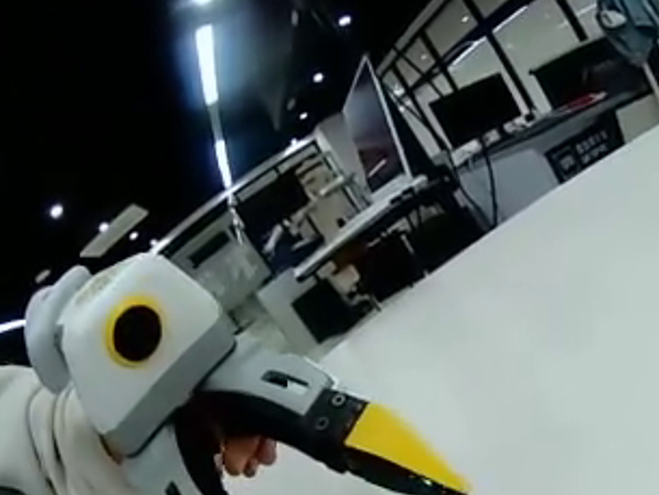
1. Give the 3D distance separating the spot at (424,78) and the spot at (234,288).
125.9 inches
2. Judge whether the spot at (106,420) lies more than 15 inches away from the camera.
no
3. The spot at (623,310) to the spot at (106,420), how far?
11.5 inches
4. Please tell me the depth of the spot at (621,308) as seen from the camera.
9.8 inches
